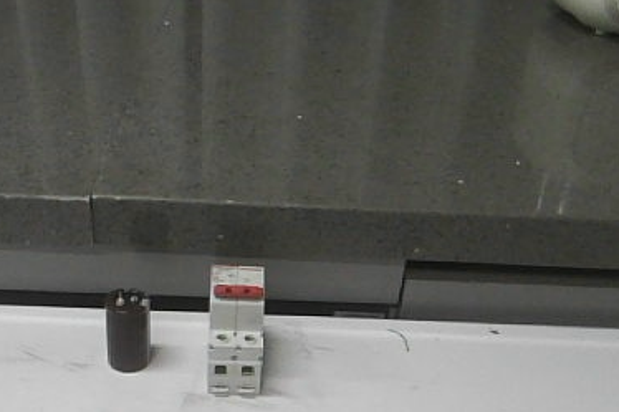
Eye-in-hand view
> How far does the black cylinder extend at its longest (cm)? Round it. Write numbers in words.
six centimetres
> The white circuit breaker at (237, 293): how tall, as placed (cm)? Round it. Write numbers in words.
seven centimetres
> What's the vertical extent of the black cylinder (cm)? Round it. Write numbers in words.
five centimetres
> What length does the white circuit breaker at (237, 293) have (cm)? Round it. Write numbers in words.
eight centimetres
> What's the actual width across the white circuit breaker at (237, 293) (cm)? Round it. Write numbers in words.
three centimetres
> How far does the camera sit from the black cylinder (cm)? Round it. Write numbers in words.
fifty-three centimetres
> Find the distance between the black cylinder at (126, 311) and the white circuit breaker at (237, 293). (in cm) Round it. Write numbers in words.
eight centimetres
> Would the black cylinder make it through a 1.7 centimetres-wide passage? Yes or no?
no
